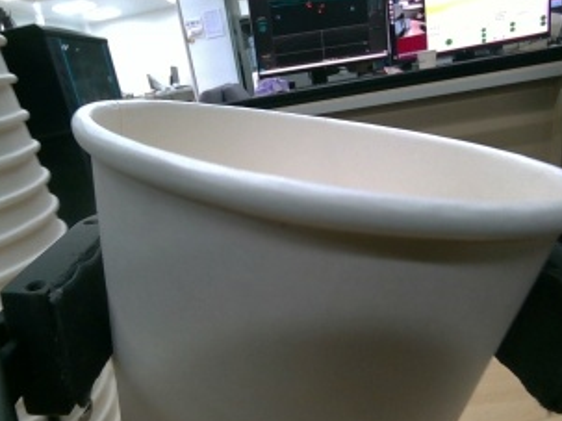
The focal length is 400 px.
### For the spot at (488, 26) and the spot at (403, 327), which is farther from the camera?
the spot at (488, 26)

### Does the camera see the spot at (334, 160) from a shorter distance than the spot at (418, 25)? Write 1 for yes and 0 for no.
1

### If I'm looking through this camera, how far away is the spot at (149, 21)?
168.2 inches

